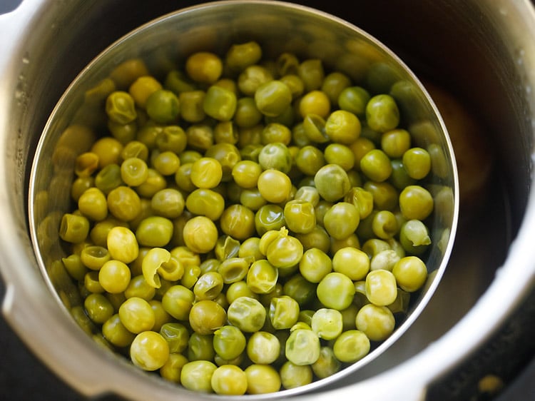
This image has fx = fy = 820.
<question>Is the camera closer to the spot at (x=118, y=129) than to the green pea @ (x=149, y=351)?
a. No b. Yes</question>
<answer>a</answer>
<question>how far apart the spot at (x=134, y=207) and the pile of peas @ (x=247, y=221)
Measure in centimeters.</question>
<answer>3.0 cm</answer>
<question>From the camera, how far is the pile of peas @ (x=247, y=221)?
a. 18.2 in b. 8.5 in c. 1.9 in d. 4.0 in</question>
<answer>b</answer>
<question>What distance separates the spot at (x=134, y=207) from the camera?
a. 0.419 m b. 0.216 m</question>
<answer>b</answer>
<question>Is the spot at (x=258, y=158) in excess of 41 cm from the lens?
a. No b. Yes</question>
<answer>a</answer>
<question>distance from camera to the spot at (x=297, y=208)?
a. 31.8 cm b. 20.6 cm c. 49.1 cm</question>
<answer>b</answer>
